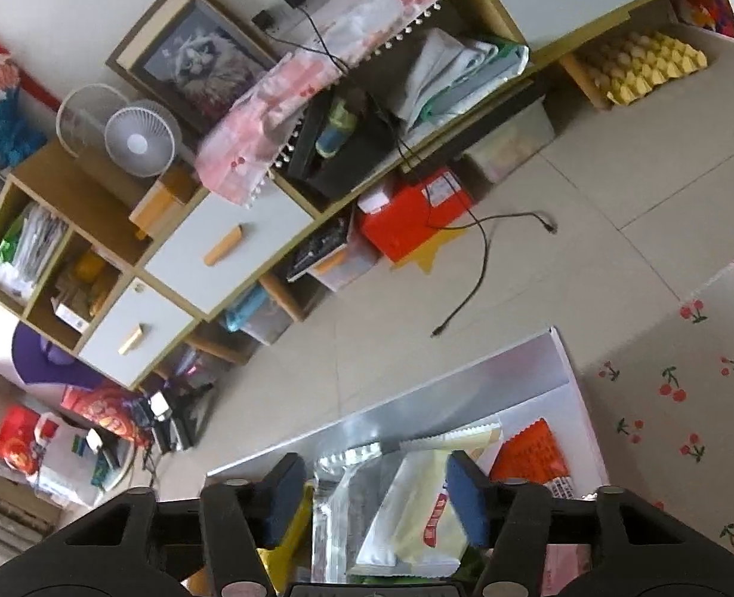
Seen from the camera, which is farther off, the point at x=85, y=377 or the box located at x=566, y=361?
point at x=85, y=377
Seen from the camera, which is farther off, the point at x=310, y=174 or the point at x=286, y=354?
point at x=286, y=354
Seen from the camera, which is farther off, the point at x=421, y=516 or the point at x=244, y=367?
point at x=244, y=367
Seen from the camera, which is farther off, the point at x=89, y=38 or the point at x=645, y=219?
point at x=89, y=38
